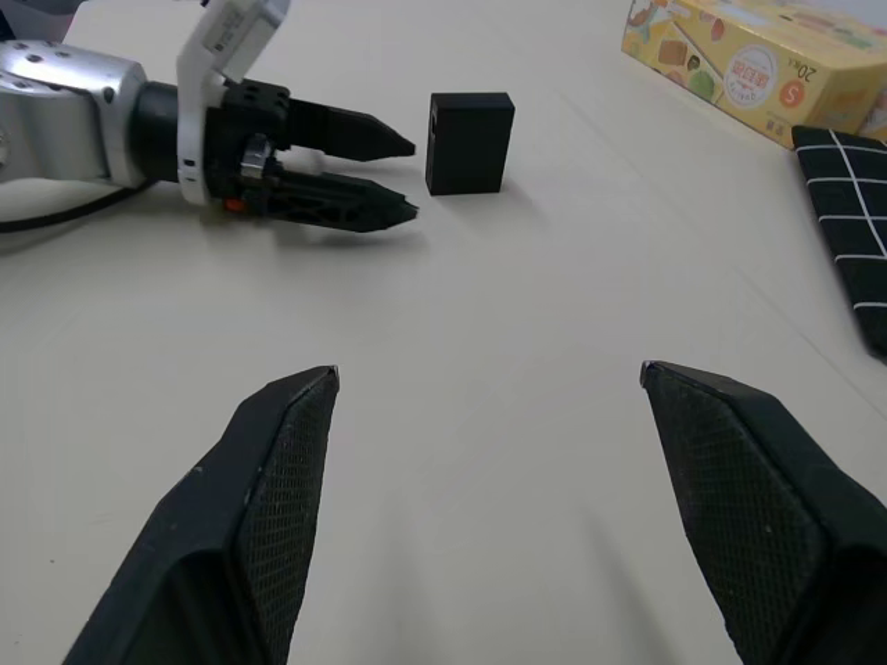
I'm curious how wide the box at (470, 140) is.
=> 1.8 inches
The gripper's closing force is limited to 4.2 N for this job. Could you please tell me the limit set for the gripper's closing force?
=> 4.2 N
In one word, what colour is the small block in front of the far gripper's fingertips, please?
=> Black
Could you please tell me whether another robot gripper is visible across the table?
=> Yes, there is.
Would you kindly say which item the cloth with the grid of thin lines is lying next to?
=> The cloth with the grid lines is next to the printed cardboard box.
